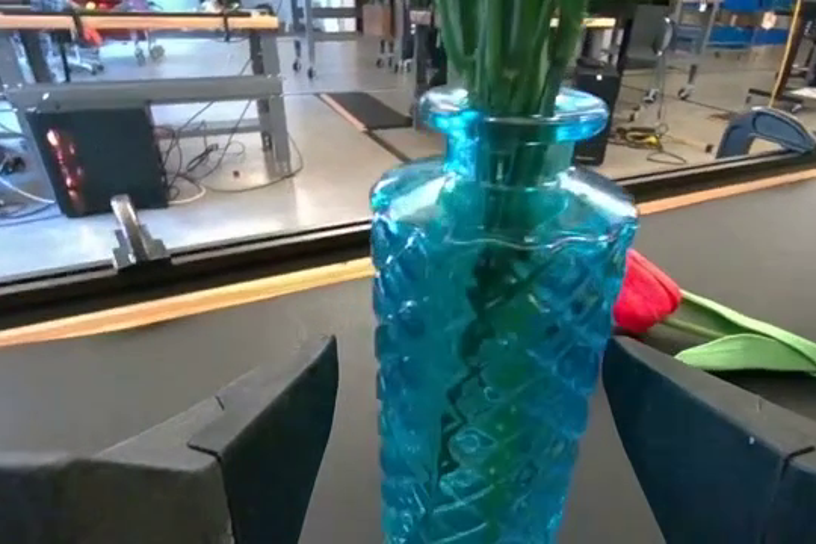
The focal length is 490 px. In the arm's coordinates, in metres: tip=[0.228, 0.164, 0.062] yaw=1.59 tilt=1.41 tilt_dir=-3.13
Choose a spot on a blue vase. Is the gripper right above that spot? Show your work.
Blue vase: pixel (493, 309)
Going straight down, the gripper lands at: (477, 361)
Offset right in the image ≈ 0.001 m
Offset up in the image ≈ -0.008 m (as if seen from straight overhead; perspective puts the point's pixel above the landing spot)
Image right, in the arm's axes = (cos(yaw), sin(yaw)) = (cos(1.59), sin(1.59)) = (-0.019, 1.000)
Image up, in the arm's axes = (-sin(yaw), cos(yaw)) = (-1.000, -0.019)
Move = offset right × image right + offset up × image up = 0.001 × (-0.019, 1.000) + (-0.008) × (-1.000, -0.019) = (0.008, 0.001) m
New position = tip + move = (0.228, 0.164) + (0.008, 0.001) = (0.236, 0.165) m
Distance to move = √(0.008² + 0.001²) = 0.008 m
Lined up (within 0.02 m)? 0.008 < 0.02, so yes
